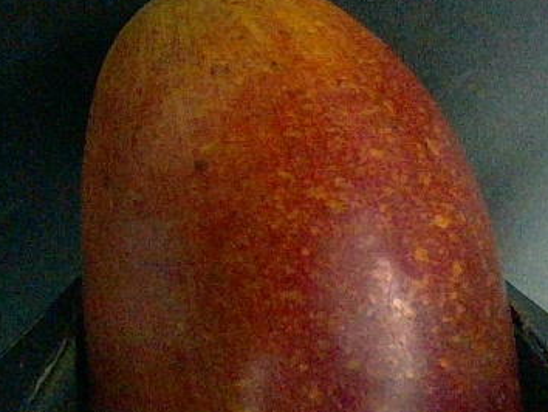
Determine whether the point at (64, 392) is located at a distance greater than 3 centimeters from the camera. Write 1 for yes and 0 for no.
1

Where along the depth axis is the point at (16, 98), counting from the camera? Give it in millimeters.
136 millimeters

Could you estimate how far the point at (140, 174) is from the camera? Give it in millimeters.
73 millimeters

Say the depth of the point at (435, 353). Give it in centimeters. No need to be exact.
7 centimeters

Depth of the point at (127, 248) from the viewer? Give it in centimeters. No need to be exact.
7 centimeters

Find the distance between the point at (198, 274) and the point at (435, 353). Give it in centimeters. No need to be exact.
3 centimeters

